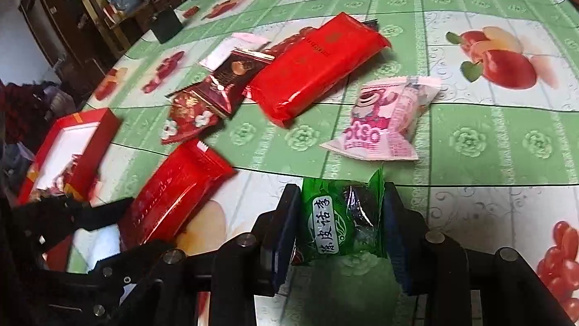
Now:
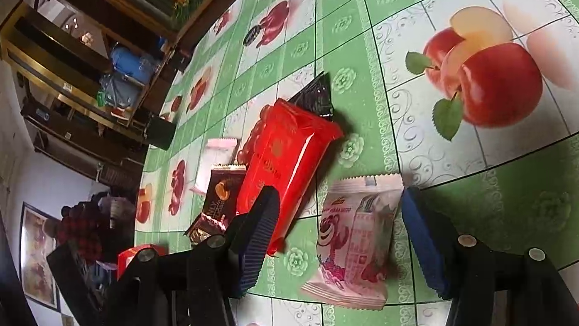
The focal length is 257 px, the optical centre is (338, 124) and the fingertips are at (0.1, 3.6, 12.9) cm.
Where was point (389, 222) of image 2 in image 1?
[422, 110]
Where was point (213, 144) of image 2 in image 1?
[239, 36]
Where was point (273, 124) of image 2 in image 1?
[334, 22]
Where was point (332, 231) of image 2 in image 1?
[377, 97]
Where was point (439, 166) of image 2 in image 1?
[461, 93]
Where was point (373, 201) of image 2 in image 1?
[418, 86]
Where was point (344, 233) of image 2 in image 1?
[393, 96]
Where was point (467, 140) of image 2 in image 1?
[483, 86]
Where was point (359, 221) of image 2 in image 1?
[407, 92]
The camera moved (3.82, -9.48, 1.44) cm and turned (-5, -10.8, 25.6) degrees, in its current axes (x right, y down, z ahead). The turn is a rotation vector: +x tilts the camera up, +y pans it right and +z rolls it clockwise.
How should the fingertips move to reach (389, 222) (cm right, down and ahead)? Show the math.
In image 1: (422, 110)
Lens distortion: small
Corrected for the turn = (422, 110) rotated by (5, 10.8, -25.6) degrees = (459, 36)
Parallax in y = 36 - 222 = -186 px
Pixels from centre = 36 - 124 = -88 px
Depth = (focal length * move down - pixels from centre * move ahead) / parallax = (257 * (-9.48) - (-88) * 1.44) / (-186) = (-2436.36 - (-126.72)) / (-186) = -2309.64 / (-186) = 12.4 cm
Right of the camera ~ 2.7 cm
Down from the camera ~ 5.0 cm
Offset = (right, down, depth) - fingertips = (2.7, 5.0, 12.4) - (0.1, 3.6, 12.9) = (2.6, 1.4, -0.5) cm
Between the fingers? maybe
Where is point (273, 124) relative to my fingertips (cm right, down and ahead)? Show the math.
In image 1: (334, 22)
Lens distortion: small
Corrected for the turn = (334, 22) rotated by (5, 10.8, -25.6) degrees = (331, -3)
Parallax in y = -3 - 124 = -127 px
Pixels from centre = -3 - 124 = -127 px
Depth = (focal length * move down - pixels from centre * move ahead) / parallax = (257 * (-9.48) - (-127) * 1.44) / (-127) = (-2436.36 - (-182.88)) / (-127) = -2253.48 / (-127) = 17.7 cm
Right of the camera = (x - centre x) * depth / focal length = (273 - 338) * 17.7 / 257 = -4.5 cm
Down from the camera = (y - centre y) * depth / focal length = (124 - 124) * 17.7 / 257 = 0.0 cm
Offset = (right, down, depth) - fingertips = (-4.5, 0.0, 17.7) - (0.1, 3.6, 12.9) = (-4.6, -3.6, 4.8) cm
Between the fingers? no
